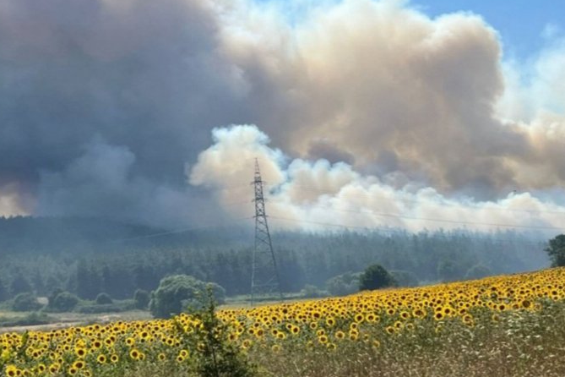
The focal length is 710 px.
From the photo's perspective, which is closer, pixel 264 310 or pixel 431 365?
pixel 431 365

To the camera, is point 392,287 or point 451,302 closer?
point 451,302

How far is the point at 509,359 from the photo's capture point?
12787 mm

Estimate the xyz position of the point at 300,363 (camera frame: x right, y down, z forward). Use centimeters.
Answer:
(38, 375, 1526)

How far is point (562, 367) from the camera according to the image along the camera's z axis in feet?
39.1

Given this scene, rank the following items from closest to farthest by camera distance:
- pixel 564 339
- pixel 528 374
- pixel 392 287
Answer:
pixel 528 374 → pixel 564 339 → pixel 392 287

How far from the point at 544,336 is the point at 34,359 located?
13.9 metres

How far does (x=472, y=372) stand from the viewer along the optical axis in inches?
476

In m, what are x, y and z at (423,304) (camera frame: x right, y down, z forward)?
(4.12, 3.39, 20.66)

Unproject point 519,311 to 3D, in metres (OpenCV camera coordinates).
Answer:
(5.57, 2.89, 16.60)

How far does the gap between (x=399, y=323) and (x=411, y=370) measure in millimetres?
4967

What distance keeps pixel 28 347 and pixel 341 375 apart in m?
11.5

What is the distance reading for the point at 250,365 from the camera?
1285 centimetres

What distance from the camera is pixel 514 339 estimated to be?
14045 mm

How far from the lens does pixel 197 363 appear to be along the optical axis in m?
12.8

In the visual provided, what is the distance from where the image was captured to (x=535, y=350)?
13161mm

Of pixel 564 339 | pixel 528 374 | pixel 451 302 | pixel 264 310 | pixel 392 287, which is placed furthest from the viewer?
pixel 392 287

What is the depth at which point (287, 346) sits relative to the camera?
17.2m

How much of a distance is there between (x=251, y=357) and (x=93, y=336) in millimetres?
8816

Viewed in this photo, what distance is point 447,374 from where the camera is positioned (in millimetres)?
12056

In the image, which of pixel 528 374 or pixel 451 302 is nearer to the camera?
pixel 528 374

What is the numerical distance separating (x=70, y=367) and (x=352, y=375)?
28.2 feet

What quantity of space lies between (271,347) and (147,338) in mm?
5520
